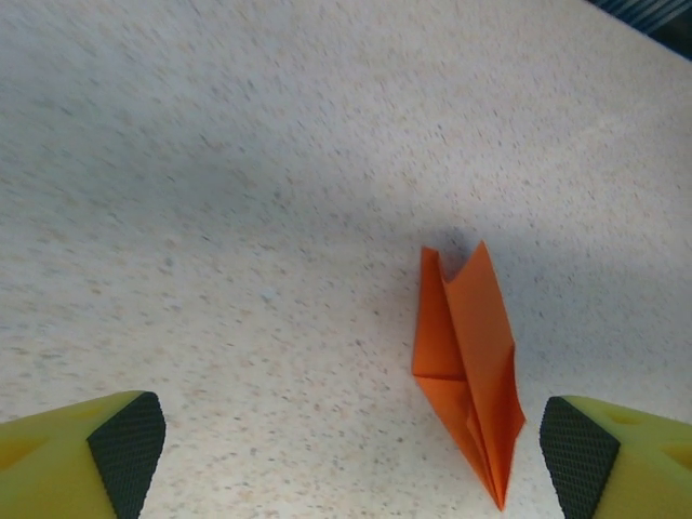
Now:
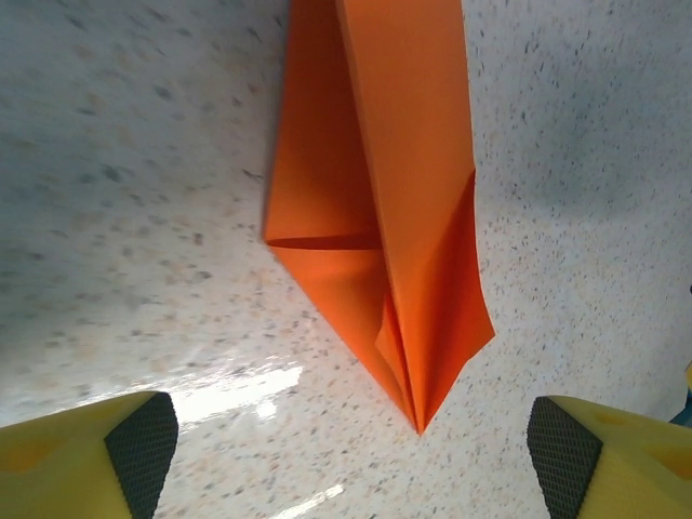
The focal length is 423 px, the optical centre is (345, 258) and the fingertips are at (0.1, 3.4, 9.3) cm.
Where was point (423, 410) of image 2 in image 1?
[498, 477]
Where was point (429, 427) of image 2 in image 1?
[508, 508]
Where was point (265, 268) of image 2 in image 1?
[412, 388]
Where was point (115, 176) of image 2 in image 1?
[359, 343]
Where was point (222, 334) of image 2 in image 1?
[393, 418]
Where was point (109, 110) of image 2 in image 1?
[359, 319]
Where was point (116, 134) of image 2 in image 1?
[359, 327]
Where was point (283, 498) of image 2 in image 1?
out of view
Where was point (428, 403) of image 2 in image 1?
[501, 472]
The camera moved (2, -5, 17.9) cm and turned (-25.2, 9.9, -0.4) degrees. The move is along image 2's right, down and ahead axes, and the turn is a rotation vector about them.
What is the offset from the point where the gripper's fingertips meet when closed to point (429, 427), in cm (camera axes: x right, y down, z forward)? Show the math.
Same point in image 1: (508, 508)
Lens distortion: small
With the camera's turn undone = (508, 508) rotated by (25.2, -9.9, 0.4) degrees = (411, 293)
Disparity in y = 293 - 427 = -134 px
Pixels from centre = 293 - 258 = 35 px
Depth = (focal length * move down - pixels from centre * move ahead) / disparity = (423 * (-5) - 35 * 17.9) / (-134) = (-2115 - 626.5) / (-134) = -2741.5 / (-134) = 20.5 cm
Right of the camera = (x - centre x) * depth / focal length = (429 - 345) * 20.5 / 423 = 4.1 cm
Down from the camera = (y - centre y) * depth / focal length = (427 - 258) * 20.5 / 423 = 8.2 cm
From the fingertips = (right, down, depth) - fingertips = (4.1, 8.2, 20.5) - (0.1, 3.4, 9.3) = (4.0, 4.8, 11.2) cm
Between the fingers? no
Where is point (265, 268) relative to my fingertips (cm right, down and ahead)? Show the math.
Same point in image 1: (412, 388)
Lens distortion: small
With the camera's turn undone = (412, 388) rotated by (25.2, -9.9, 0.4) degrees = (336, 197)
Disparity in x = 336 - 265 = 71 px
Pixels from centre = 336 - 345 = -9 px
Depth = (focal length * move right - pixels from centre * move ahead) / disparity = (423 * 2 - (-9) * 17.9) / 71 = (846 - (-161.1)) / 71 = 1007.1 / 71 = 14.2 cm
Right of the camera = (x - centre x) * depth / focal length = (265 - 345) * 14.2 / 423 = -2.7 cm
Down from the camera = (y - centre y) * depth / focal length = (268 - 258) * 14.2 / 423 = 0.3 cm
From the fingertips = (right, down, depth) - fingertips = (-2.7, 0.3, 14.2) - (0.1, 3.4, 9.3) = (-2.8, -3.1, 4.9) cm
Between the fingers? no
